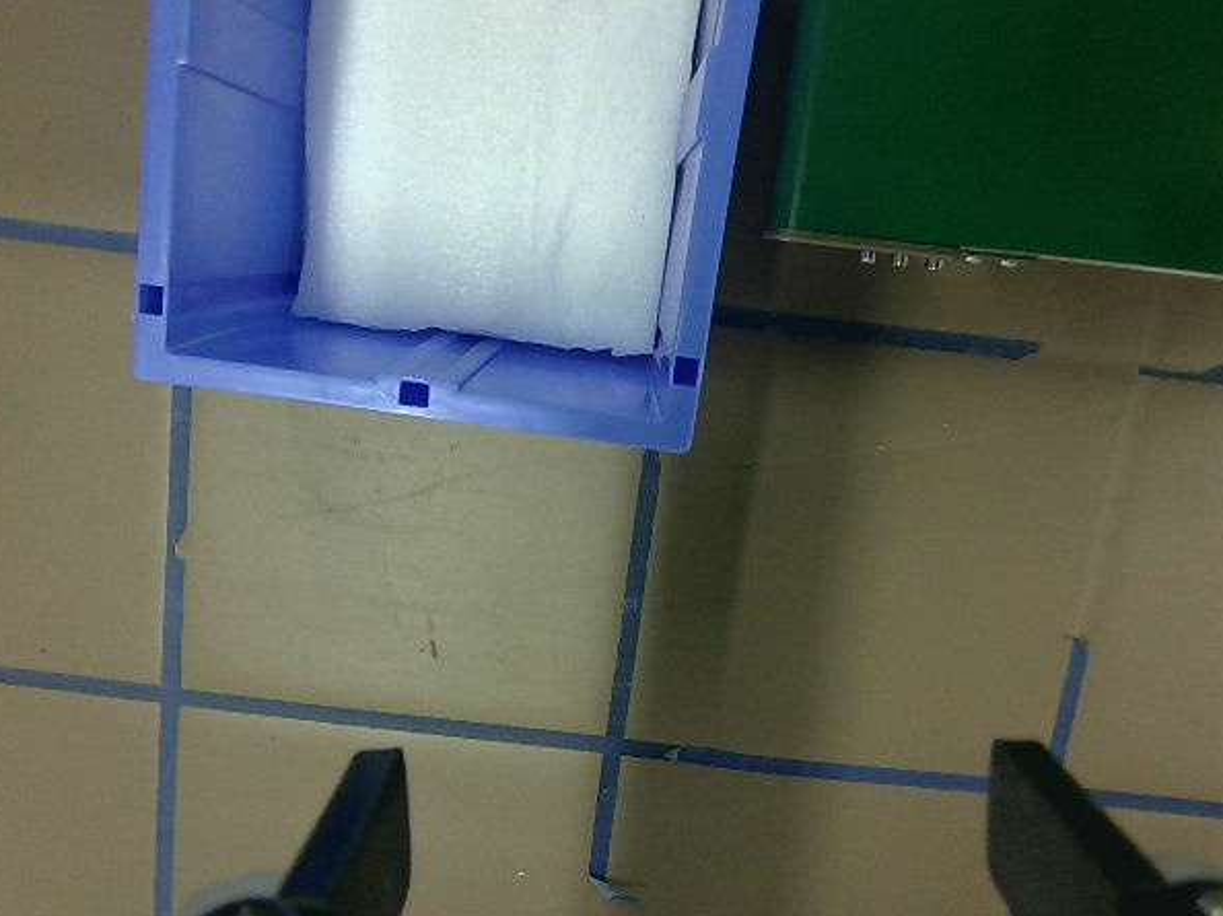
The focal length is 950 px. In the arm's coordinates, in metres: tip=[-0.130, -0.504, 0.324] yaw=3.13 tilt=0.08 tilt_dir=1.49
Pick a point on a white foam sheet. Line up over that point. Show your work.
White foam sheet: at (499, 73)
Spot straight below the gripper: (645, 420)
Gap right in the image ≈ -0.064 m
Gap up in the image ≈ 0.162 m
Image right, in the arm's axes = (cos(yaw), sin(yaw)) = (cos(3.13), sin(3.13)) = (-1.000, 0.012)
Image up, in the arm's axes = (-sin(yaw), cos(yaw)) = (-0.012, -1.000)
Move = gap right · image right + gap up · image up = -0.064 · (-1.000, 0.012) + 0.162 · (-0.012, -1.000) = (0.062, -0.163) m
Target = tip + move = (-0.130, -0.504) + (0.062, -0.163) = (-0.068, -0.667) m
Distance to move = √(0.062² + (-0.163)²) = 0.174 m
Already lined up (within 0.02 m)? 0.174 ≥ 0.02, so no
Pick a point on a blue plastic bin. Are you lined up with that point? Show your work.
Blue plastic bin: at (225, 126)
Spot straight below the gripper: (645, 420)
Gap right in the image ≈ -0.159 m
Gap up in the image ≈ 0.132 m
Image right, in the arm's axes = (cos(yaw), sin(yaw)) = (cos(3.13), sin(3.13)) = (-1.000, 0.012)
Image up, in the arm's axes = (-sin(yaw), cos(yaw)) = (-0.012, -1.000)
Move = gap right · image right + gap up · image up = -0.159 · (-1.000, 0.012) + 0.132 · (-0.012, -1.000) = (0.157, -0.134) m
Target = tip + move = (-0.130, -0.504) + (0.157, -0.134) = (0.027, -0.638) m
Distance to move = √(0.157² + (-0.134)²) = 0.206 m
Lined up (within 0.02 m)? 0.206 ≥ 0.02, so no
